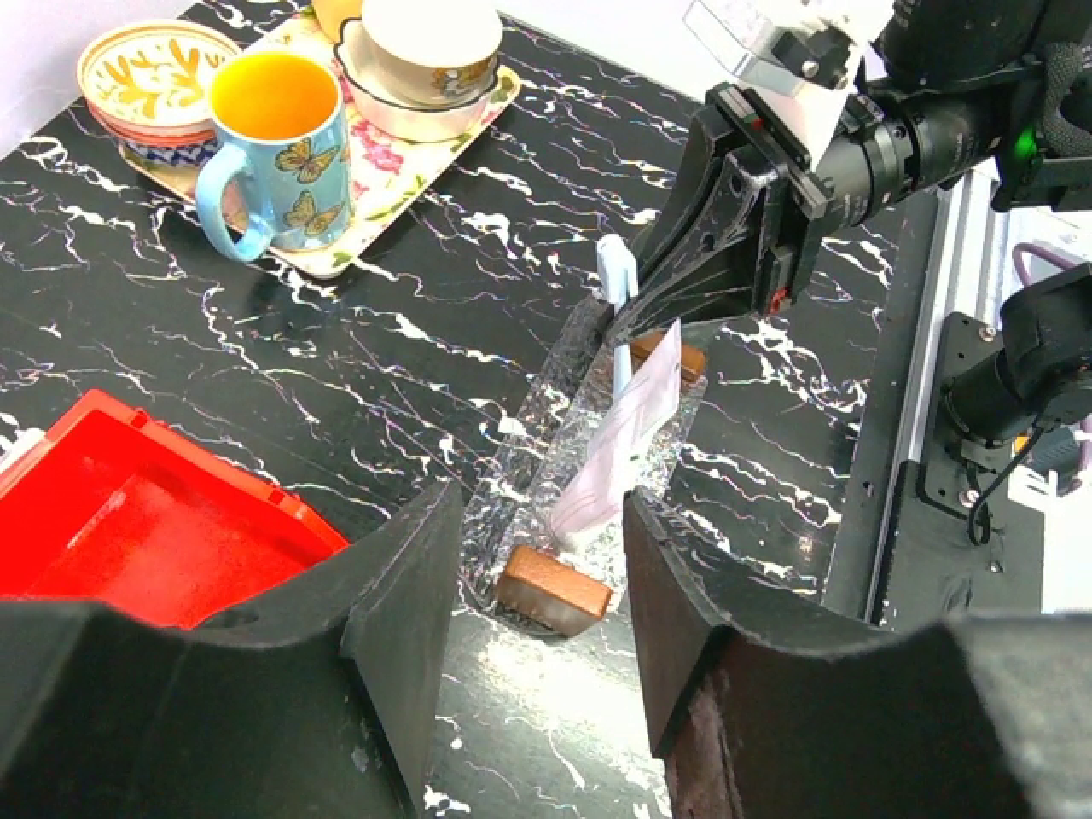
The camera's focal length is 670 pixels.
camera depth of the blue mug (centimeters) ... 46.8
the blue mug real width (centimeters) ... 8.7
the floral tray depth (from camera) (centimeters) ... 56.7
